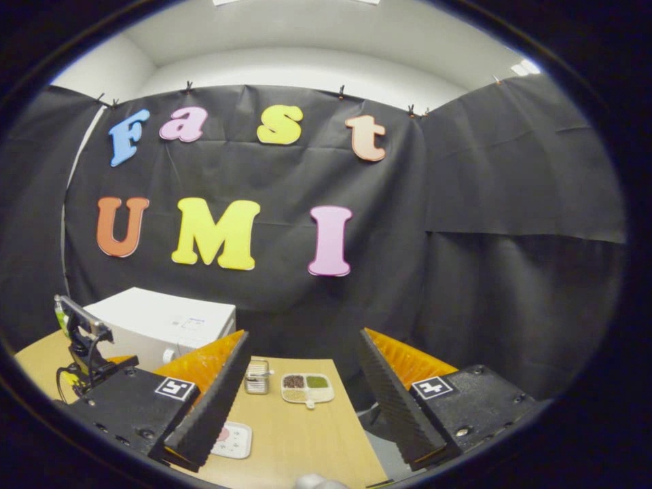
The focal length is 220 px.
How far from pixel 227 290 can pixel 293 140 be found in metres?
0.799

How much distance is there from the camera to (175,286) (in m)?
0.748

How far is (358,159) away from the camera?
0.923 m

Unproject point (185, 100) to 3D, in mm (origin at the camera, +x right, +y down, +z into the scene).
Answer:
(-680, -867, 699)

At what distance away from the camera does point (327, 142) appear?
2.950 ft

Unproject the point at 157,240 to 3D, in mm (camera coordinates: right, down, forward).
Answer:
(-711, -24, 724)

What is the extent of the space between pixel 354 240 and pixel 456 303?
1.755 feet

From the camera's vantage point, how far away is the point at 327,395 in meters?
0.509

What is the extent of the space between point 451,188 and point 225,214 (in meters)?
0.979

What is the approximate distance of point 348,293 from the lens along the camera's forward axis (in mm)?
907

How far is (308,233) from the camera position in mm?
880

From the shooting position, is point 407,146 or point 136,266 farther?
point 407,146

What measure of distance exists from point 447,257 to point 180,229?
1.145 meters

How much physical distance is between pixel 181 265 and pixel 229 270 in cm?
21.5

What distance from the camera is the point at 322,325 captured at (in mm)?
886

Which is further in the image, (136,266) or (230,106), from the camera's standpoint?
(230,106)

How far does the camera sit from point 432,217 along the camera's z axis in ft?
3.076

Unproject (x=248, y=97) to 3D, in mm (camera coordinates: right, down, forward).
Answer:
(-362, -870, 819)

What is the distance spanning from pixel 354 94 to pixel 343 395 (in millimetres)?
1516

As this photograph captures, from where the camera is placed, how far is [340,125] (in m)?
0.913

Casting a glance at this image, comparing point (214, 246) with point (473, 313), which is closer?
point (473, 313)
